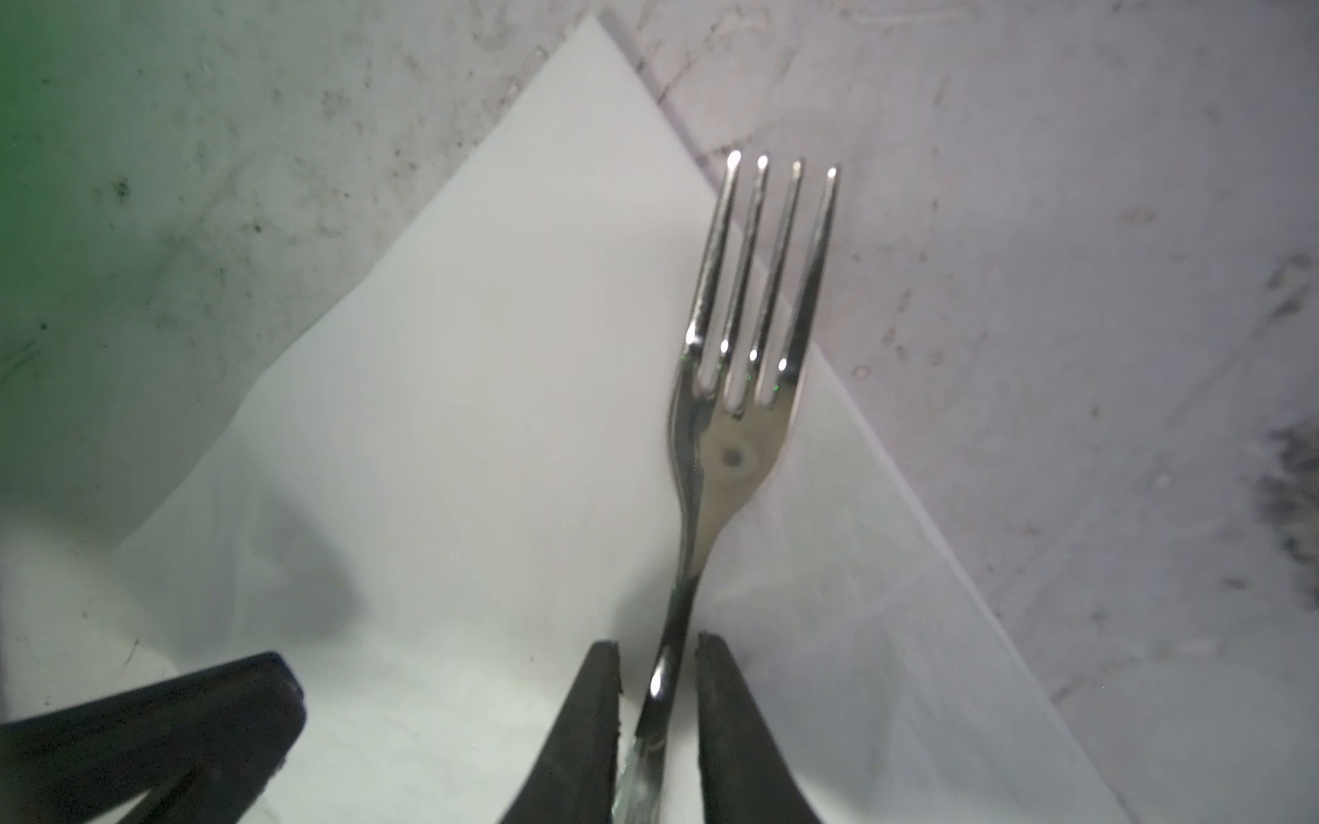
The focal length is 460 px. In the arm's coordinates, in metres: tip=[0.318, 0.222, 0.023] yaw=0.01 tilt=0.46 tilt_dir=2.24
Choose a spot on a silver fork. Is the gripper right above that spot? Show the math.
Silver fork: at (725, 433)
Spot straight below the gripper: (650, 655)
Offset right in the image ≈ 0.015 m
Offset up in the image ≈ 0.045 m
Image right, in the arm's axes = (cos(yaw), sin(yaw)) = (cos(0.01), sin(0.01)) = (1.000, 0.010)
Image up, in the arm's axes = (-sin(yaw), cos(yaw)) = (-0.010, 1.000)
Move = offset right × image right + offset up × image up = 0.015 × (1.000, 0.010) + 0.045 × (-0.010, 1.000) = (0.015, 0.045) m
Target = tip + move = (0.318, 0.222) + (0.015, 0.045) = (0.333, 0.267) m
Distance to move = √(0.015² + 0.045²) = 0.047 m
Lined up (within 0.02 m)? 0.047 ≥ 0.02, so no
